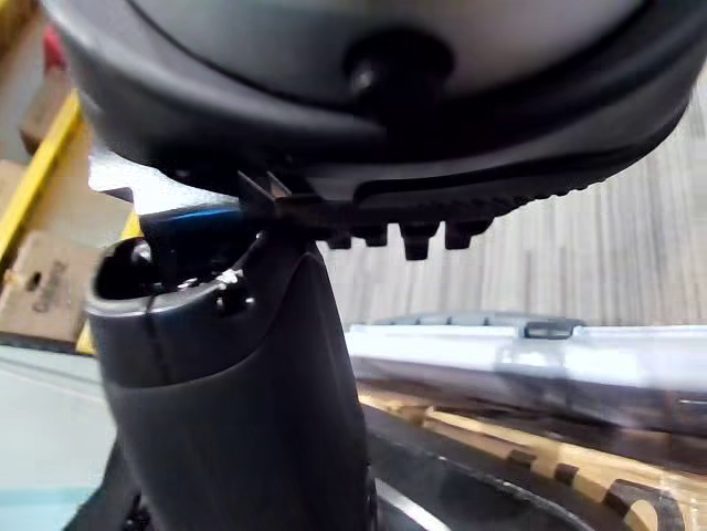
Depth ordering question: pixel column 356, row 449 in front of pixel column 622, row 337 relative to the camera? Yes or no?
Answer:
yes
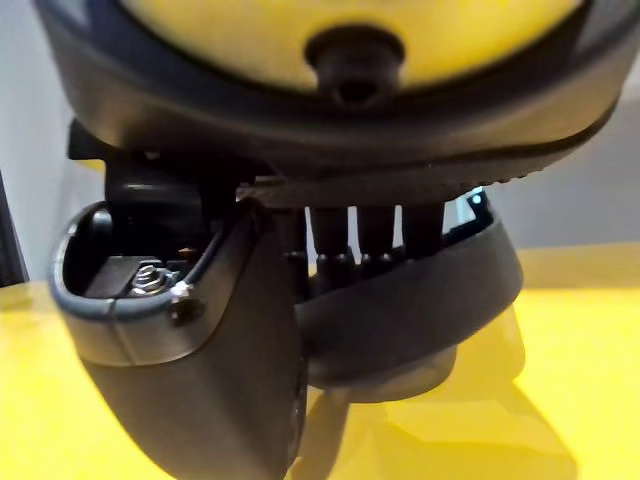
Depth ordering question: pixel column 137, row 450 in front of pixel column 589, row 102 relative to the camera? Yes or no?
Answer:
no
